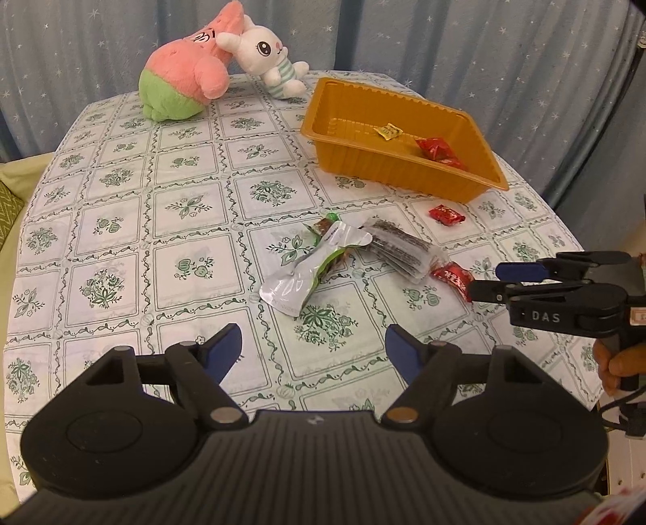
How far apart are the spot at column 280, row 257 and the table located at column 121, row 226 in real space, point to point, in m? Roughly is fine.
0.19 metres
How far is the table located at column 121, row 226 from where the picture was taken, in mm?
290 millimetres
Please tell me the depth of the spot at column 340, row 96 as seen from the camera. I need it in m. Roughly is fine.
0.45 metres
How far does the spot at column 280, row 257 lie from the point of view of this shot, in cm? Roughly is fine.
29 centimetres
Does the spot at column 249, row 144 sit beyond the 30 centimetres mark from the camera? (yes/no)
Yes
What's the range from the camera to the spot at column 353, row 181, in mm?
381 millimetres
